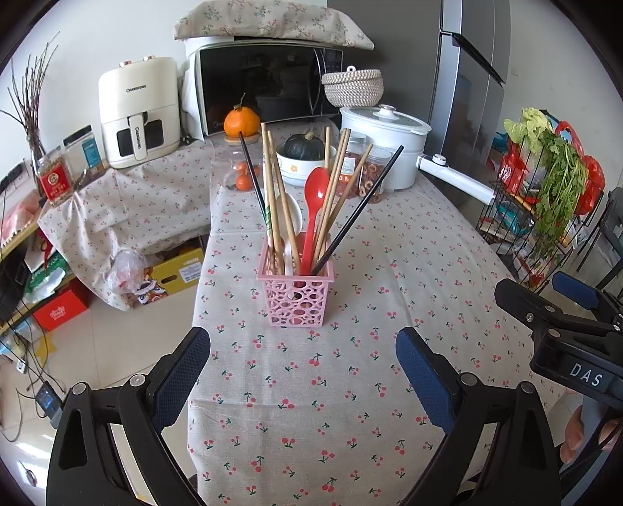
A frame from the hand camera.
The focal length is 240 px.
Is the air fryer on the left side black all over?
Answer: No, its body is mostly cream-white.
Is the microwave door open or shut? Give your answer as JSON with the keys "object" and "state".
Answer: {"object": "microwave door", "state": "shut"}
Pixel (398, 300) vs the pink holder located at (294, 297), which is nearer the lens?
Answer: the pink holder located at (294, 297)
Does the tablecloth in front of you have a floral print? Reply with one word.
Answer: Yes
What's the length of the vector from the pink holder located at (294, 297) to the red spoon located at (314, 212) (inches)? Round it.
Answer: about 4 inches
Find out if the red spoon located at (314, 212) is farther than 4 inches from the camera
Write 1 for yes and 0 for no.
Answer: 1
